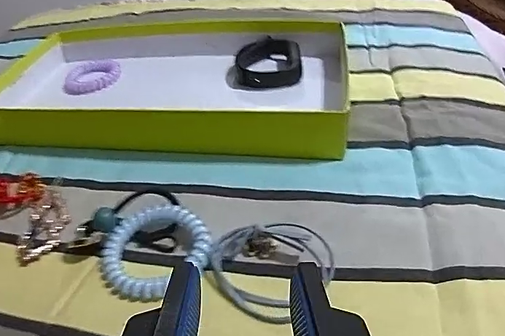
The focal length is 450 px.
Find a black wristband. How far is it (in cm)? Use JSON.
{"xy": [275, 49], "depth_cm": 37.6}
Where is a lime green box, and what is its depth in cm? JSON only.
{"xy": [178, 62], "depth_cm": 39.2}
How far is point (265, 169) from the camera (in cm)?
26.5
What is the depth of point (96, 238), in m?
0.219
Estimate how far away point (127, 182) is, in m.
0.265
